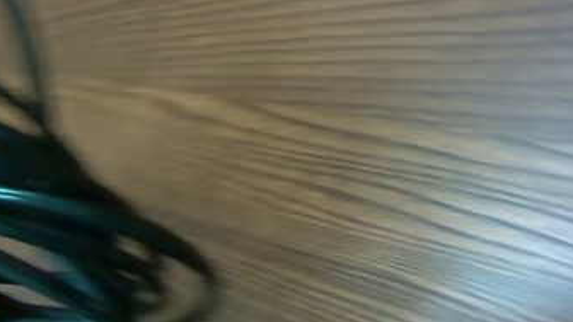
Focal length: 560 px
Question: How far from the camera would you say the spot at pixel (72, 24) is? No need to be exact.
Answer: ~404 mm

Question: Depth ordering question: the spot at pixel (524, 220) in front of the spot at pixel (258, 169) relative to the camera? (yes/no)
Answer: yes

Question: How far back from the lens is the spot at pixel (352, 304)? No need to be exact.
Answer: ~272 mm

